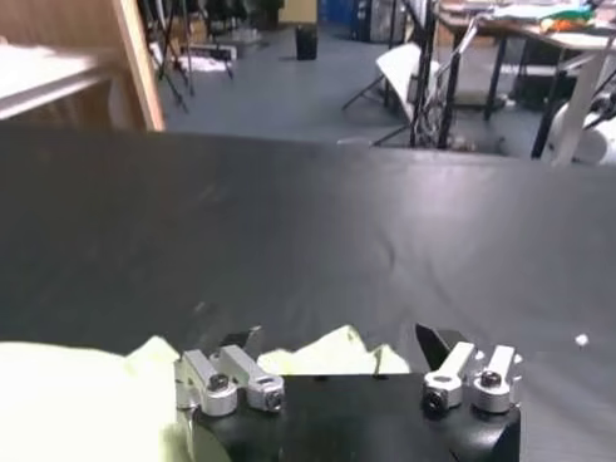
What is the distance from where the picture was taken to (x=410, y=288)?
0.946 ft

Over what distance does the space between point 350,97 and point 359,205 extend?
131.78 inches

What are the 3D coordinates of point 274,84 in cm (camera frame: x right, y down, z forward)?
(-31.5, -137.0, 391.1)

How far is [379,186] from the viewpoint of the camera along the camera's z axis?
415 mm

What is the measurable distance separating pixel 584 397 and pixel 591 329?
0.185 feet

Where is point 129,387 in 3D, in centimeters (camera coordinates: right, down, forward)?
(-9.3, 8.2, 21.6)

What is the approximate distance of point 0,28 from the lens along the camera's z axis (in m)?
1.318

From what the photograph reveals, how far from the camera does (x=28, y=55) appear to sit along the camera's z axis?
3.272 feet

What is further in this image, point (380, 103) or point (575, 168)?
point (380, 103)

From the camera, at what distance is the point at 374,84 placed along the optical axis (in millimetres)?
3466

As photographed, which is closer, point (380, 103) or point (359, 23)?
point (380, 103)

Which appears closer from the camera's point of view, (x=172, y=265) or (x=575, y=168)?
(x=172, y=265)

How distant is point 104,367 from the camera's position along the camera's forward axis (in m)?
0.228

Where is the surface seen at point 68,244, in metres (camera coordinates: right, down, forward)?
(-0.196, 0.011, 0.343)

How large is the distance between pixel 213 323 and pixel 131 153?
12.31 inches

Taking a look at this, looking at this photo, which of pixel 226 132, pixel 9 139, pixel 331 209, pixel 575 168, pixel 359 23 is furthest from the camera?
pixel 359 23

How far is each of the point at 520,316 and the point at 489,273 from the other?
4.6 cm

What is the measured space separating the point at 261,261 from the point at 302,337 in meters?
0.083

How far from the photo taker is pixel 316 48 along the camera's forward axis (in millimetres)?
4932

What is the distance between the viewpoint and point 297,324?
0.865ft

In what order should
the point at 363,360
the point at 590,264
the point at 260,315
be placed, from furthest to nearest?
the point at 590,264, the point at 260,315, the point at 363,360

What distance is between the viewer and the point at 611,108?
154.1 centimetres

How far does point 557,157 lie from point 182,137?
4.491 ft
